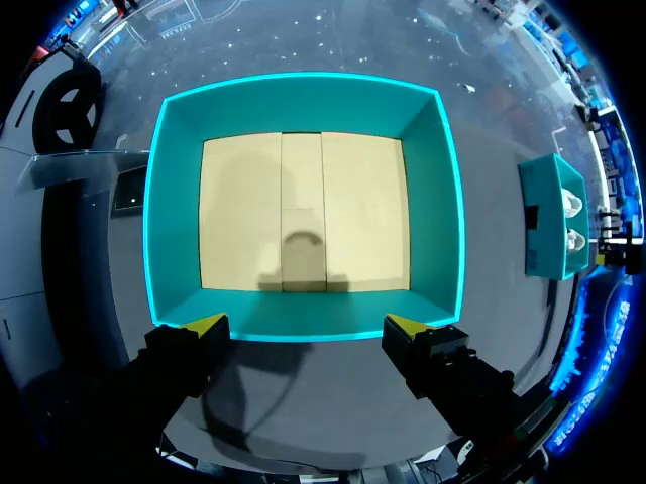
Operator: Estimate the distance from the camera to the spot at pixel column 207, row 213. Round it.
Robot: The spot at pixel column 207, row 213 lies at roughly 33cm from the camera.
Operator: Checking: how far is the spot at pixel column 348, row 78 from my camera right now? Round it.
Robot: Along the camera's viewing axis, the spot at pixel column 348, row 78 is 20cm out.
Operator: How much farther into the scene does the spot at pixel column 257, row 175 lie than the spot at pixel column 150, row 234? Round it.
Robot: The depth gap between the spot at pixel column 150, row 234 and the farther spot at pixel column 257, row 175 is 13cm.
Operator: Give an estimate of the distance between the spot at pixel column 348, row 78 and the spot at pixel column 207, row 213. Round it.
Robot: The vector from the spot at pixel column 348, row 78 to the spot at pixel column 207, row 213 has a length of 29cm.
